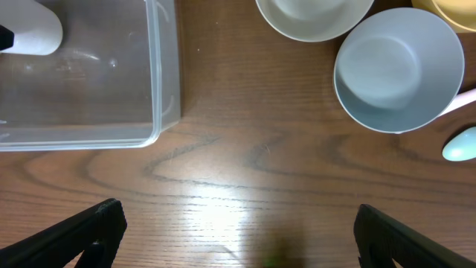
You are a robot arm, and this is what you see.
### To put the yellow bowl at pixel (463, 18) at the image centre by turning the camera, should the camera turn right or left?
right

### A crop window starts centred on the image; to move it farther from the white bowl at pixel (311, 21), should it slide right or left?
left

